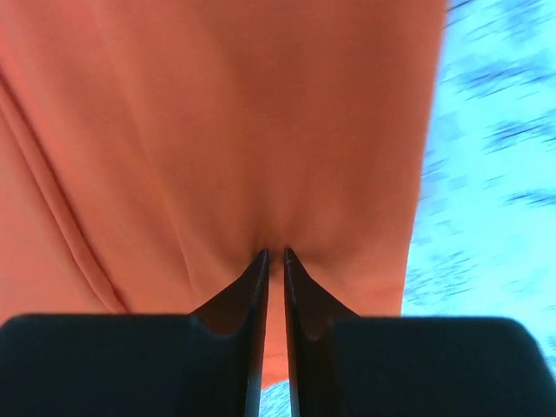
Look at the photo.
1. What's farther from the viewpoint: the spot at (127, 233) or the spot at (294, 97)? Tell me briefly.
The spot at (127, 233) is farther.
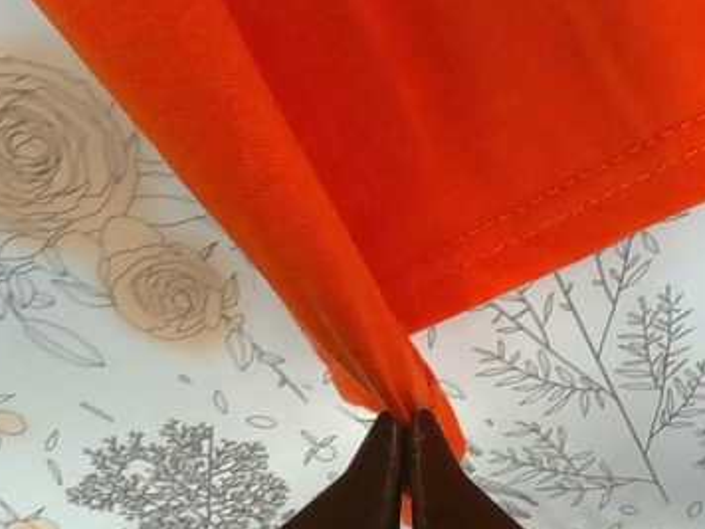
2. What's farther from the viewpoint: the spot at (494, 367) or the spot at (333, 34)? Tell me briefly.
The spot at (494, 367) is farther.
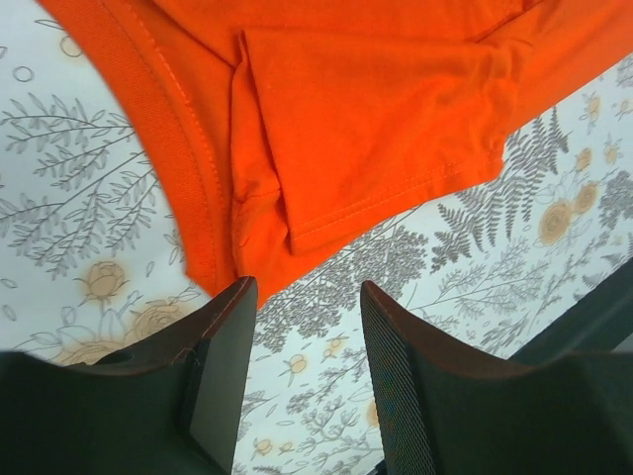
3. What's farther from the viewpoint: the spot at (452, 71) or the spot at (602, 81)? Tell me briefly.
The spot at (602, 81) is farther.
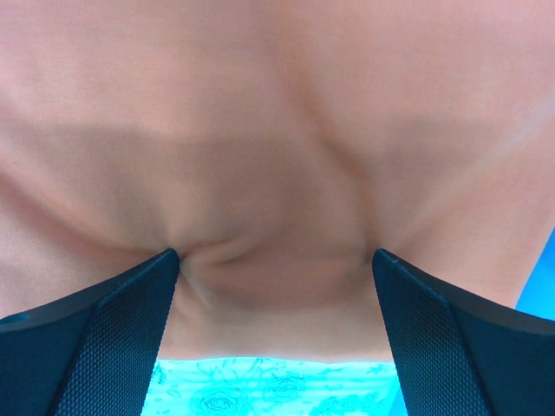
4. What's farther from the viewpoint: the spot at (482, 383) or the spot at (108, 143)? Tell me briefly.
The spot at (108, 143) is farther.
